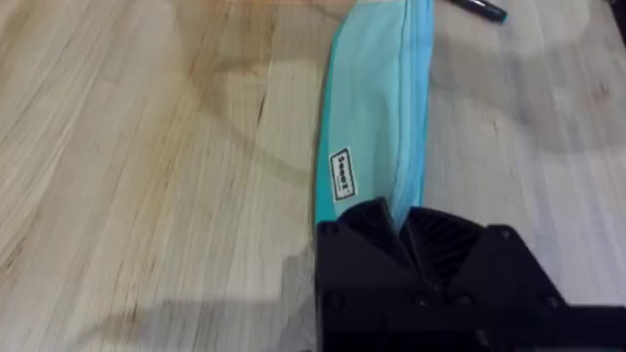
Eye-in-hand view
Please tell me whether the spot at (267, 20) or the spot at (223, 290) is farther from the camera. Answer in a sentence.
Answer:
The farther one is the spot at (267, 20).
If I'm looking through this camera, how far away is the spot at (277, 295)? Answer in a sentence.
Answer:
The depth is 24.2cm.
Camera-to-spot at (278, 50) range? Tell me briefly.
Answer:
32.9cm, roughly.
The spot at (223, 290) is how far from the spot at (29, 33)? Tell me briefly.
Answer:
Just about 27.8cm.
